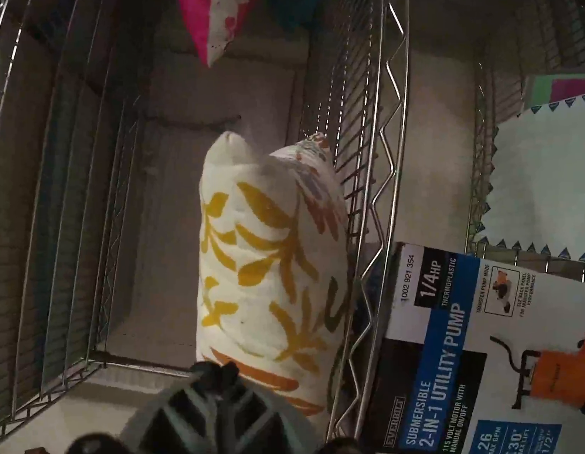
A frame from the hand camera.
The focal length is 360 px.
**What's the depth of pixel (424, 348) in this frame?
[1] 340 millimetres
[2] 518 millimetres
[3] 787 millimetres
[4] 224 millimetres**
1

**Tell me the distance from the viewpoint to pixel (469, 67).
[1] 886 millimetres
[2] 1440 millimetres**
1

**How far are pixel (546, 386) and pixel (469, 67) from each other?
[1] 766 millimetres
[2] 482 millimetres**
1

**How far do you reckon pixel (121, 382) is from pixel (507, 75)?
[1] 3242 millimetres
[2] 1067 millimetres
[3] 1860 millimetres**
2

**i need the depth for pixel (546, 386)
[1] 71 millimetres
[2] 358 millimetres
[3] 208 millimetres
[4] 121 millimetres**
2

